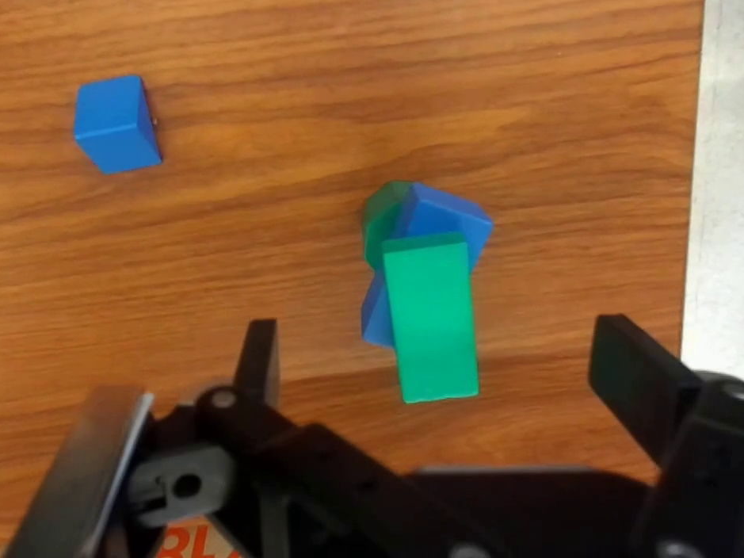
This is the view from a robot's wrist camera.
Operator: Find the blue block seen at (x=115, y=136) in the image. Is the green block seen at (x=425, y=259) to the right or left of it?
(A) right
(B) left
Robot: (A)
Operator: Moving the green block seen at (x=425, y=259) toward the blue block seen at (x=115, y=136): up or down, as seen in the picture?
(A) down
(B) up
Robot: (B)
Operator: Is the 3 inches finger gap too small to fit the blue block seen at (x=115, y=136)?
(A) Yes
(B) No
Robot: (B)
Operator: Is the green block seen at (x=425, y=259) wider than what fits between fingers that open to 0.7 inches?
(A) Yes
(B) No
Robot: (A)
